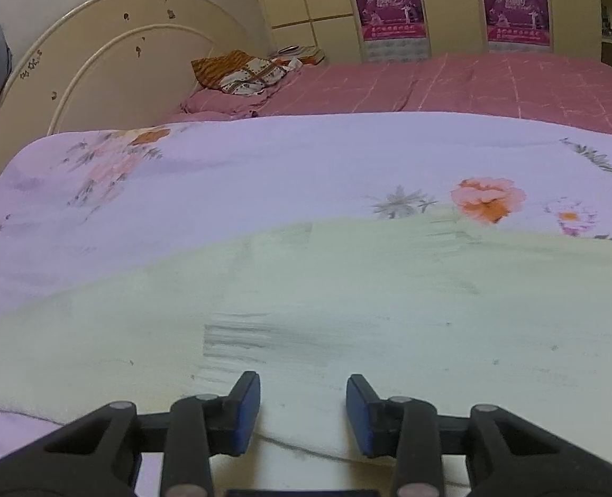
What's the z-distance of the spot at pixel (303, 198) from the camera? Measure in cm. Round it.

31 cm

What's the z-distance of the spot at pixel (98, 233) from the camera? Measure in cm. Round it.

35 cm

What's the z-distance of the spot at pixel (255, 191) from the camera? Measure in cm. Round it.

34 cm

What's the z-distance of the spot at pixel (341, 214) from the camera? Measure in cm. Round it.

29 cm

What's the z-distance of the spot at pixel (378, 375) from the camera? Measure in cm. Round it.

17 cm

